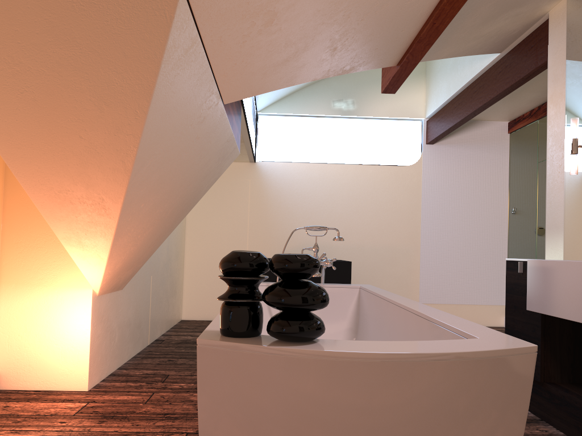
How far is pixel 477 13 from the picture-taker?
9.42 ft

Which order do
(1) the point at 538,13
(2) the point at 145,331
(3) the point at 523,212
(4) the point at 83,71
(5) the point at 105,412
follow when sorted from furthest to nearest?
(3) the point at 523,212, (2) the point at 145,331, (1) the point at 538,13, (5) the point at 105,412, (4) the point at 83,71

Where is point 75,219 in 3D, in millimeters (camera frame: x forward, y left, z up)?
(2321, 991, 84)

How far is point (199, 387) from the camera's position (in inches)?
46.7

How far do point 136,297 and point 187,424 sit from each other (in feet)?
5.52

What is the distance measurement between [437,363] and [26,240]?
267 centimetres

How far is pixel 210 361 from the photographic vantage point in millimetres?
1158

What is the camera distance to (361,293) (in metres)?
3.07

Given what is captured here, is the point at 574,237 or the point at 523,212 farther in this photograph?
the point at 523,212

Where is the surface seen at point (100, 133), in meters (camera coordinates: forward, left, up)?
(1.82, 0.69, 0.38)

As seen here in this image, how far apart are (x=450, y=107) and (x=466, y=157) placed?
1022mm

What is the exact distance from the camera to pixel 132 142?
6.11 feet

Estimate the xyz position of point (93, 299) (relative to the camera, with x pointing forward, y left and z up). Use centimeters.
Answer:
(300, 118, -37)

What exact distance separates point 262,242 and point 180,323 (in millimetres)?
1330

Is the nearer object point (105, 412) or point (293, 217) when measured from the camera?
point (105, 412)

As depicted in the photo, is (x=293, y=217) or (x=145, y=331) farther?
(x=293, y=217)

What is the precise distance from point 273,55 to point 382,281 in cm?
429

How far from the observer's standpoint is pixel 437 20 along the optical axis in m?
2.56

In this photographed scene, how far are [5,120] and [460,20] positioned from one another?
2.41 metres

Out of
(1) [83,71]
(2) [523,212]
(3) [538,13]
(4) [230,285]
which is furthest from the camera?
(2) [523,212]

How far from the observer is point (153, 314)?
4546mm

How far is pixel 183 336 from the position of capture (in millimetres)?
4852

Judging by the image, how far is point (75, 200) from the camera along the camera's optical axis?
7.17 feet
